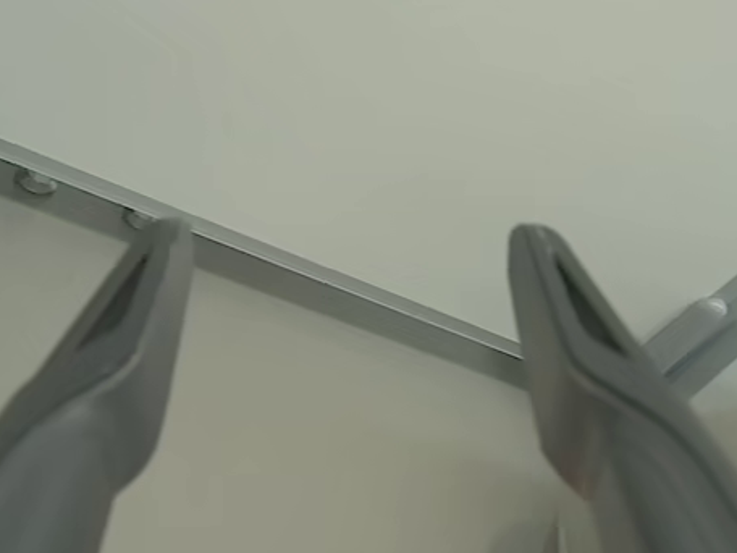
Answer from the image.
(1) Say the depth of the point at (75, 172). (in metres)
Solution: Approximately 0.673 m.
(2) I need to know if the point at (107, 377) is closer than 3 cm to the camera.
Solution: No.
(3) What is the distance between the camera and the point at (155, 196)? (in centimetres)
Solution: Approximately 69.9 cm.
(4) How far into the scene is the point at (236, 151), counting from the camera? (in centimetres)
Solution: Approximately 67.2 cm.
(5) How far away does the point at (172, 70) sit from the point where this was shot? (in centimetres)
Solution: Approximately 60.8 cm.
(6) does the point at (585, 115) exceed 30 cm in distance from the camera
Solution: Yes.
